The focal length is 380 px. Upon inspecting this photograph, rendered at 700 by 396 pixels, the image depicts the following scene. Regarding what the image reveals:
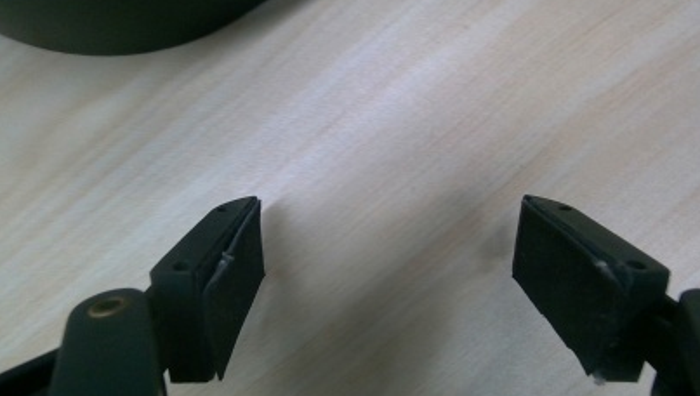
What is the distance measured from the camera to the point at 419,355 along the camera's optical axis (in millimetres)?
110

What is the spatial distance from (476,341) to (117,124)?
12.4 centimetres

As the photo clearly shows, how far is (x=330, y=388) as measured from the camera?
4.30 inches

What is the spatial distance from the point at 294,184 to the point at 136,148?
48mm

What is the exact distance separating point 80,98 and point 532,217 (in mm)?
129

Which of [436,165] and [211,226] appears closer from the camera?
[211,226]

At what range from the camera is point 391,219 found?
0.368ft

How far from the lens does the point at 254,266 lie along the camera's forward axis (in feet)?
0.28

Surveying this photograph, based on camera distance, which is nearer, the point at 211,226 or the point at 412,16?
the point at 211,226

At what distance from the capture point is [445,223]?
0.11 metres

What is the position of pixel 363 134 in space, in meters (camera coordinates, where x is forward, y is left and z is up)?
(0.113, -0.004, 0.019)

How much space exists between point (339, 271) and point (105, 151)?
7.8cm

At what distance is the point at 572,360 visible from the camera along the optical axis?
0.11 meters

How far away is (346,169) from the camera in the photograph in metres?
0.11

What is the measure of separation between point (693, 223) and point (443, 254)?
78mm

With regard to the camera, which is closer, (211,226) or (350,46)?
(211,226)

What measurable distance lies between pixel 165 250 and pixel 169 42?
6.1 centimetres

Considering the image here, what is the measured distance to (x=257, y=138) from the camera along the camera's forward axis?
11.2 centimetres

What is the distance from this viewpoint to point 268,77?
0.11 metres

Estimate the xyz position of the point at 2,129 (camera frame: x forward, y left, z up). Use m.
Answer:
(0.111, 0.102, 0.020)

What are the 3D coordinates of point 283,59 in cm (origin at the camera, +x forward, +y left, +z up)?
(11.4, 2.0, 4.2)
